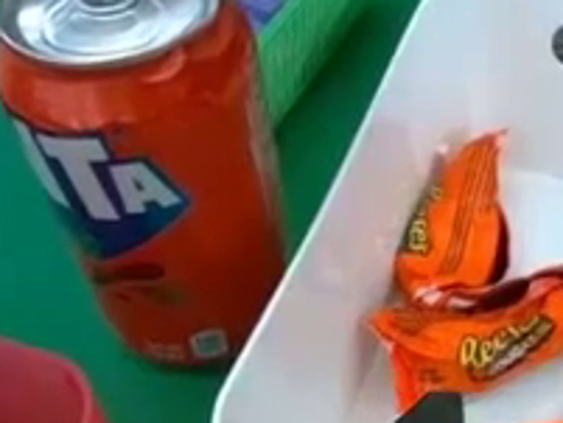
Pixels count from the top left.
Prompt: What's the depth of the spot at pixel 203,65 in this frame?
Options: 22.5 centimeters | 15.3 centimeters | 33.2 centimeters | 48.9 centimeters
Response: 22.5 centimeters

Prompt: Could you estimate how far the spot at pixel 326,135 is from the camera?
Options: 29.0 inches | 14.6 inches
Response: 14.6 inches

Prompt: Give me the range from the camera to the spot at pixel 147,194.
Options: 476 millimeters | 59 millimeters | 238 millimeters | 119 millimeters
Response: 238 millimeters

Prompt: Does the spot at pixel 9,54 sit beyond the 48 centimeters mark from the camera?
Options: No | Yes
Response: No

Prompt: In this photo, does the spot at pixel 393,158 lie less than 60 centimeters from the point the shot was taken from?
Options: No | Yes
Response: Yes

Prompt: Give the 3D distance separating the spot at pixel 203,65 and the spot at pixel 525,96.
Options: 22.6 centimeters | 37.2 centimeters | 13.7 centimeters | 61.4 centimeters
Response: 13.7 centimeters

